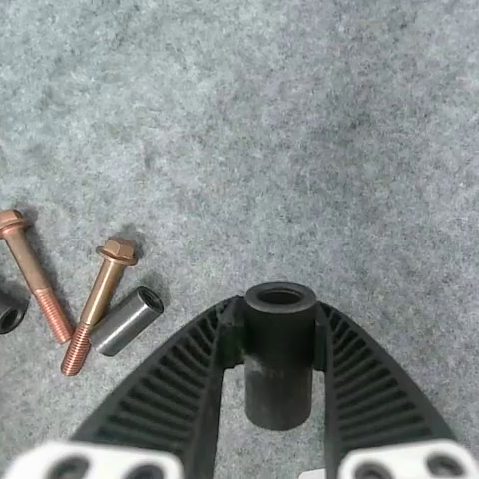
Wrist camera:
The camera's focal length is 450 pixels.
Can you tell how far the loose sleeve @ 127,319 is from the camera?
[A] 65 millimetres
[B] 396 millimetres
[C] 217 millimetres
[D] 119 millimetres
[C] 217 millimetres

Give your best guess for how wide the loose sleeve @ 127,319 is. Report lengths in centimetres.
1.7 centimetres.

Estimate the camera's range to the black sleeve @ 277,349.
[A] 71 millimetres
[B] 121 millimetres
[B] 121 millimetres

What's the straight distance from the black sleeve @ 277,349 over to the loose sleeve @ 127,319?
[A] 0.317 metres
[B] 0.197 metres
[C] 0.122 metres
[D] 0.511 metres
[C] 0.122 metres

